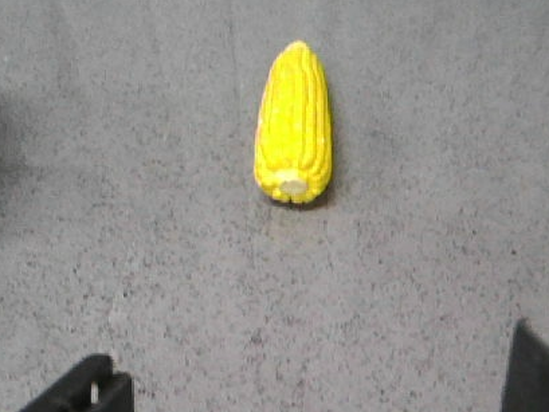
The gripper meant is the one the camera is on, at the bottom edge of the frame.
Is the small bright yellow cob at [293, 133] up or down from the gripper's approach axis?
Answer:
down
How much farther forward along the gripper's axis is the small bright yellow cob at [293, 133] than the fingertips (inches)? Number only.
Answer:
12.8
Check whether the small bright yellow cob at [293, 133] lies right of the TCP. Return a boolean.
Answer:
False
